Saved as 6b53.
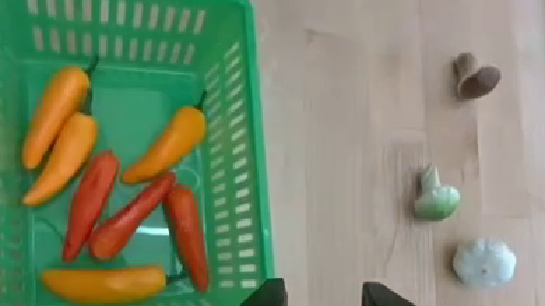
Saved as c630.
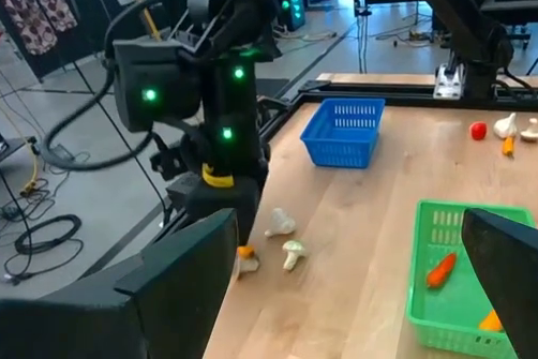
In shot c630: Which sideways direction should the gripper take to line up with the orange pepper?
Right.
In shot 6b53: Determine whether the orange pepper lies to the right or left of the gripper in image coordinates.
Left.
